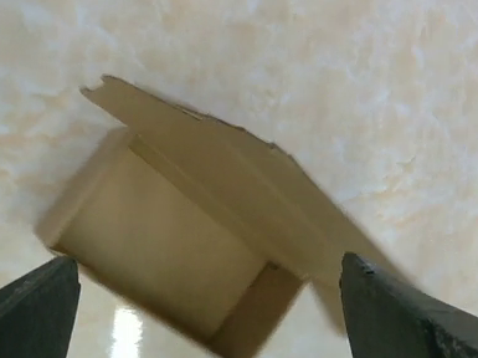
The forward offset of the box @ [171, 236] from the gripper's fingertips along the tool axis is 6 in.
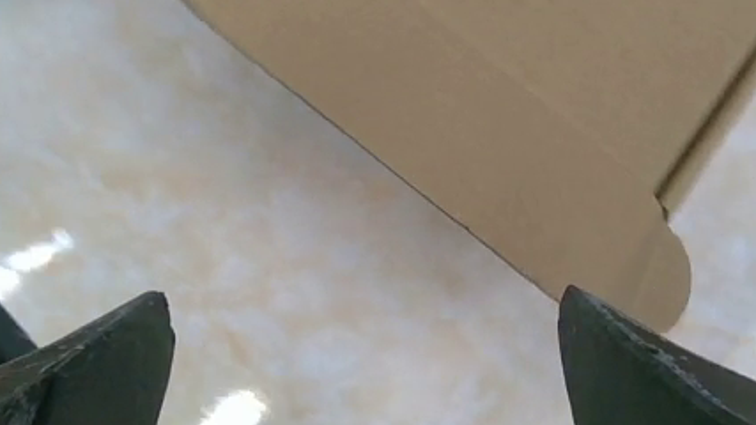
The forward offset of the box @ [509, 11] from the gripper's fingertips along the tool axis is 4 in.
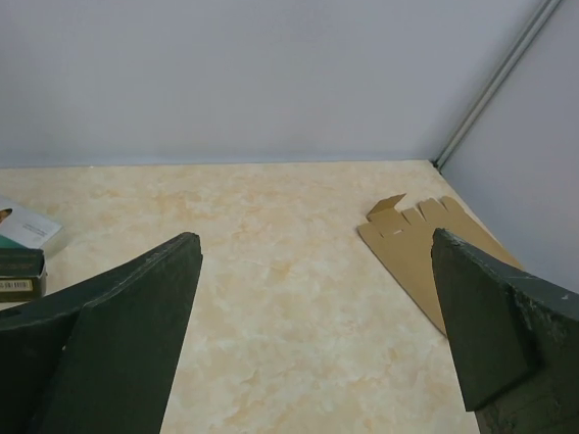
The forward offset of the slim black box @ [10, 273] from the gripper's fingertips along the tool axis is 5 in.
